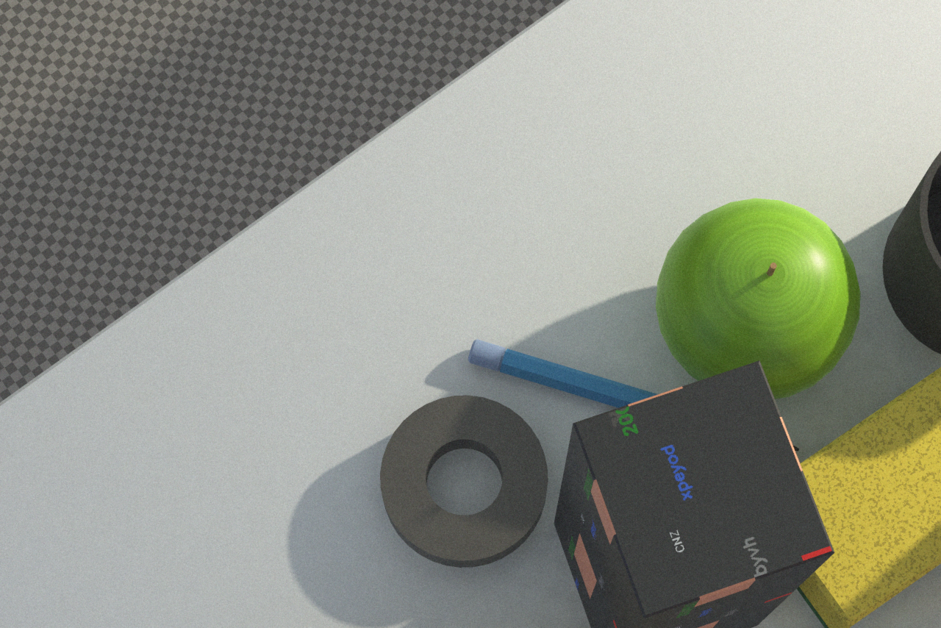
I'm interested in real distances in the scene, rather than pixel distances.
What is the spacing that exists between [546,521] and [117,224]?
1.01 metres

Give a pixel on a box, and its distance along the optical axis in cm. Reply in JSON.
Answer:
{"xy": [689, 508], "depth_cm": 66.2}

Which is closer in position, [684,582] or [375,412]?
[684,582]

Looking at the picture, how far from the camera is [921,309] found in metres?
0.85

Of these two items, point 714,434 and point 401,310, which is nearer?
point 714,434

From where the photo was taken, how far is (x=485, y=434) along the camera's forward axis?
0.85 metres

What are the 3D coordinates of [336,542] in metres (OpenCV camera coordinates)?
(-0.056, 0.096, 0.858)

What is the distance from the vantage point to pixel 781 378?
0.82 meters

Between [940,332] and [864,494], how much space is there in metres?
0.08

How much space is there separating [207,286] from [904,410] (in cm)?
30.1

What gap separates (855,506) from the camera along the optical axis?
81.9cm

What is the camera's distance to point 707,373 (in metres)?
0.83

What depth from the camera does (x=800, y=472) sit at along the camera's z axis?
0.66 m

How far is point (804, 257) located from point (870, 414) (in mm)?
96

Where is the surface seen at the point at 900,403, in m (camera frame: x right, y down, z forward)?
(0.175, 0.036, 0.830)

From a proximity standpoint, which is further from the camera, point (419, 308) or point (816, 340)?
point (419, 308)

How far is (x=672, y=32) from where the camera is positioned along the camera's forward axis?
91.8 cm

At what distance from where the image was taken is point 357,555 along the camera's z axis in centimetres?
85.6
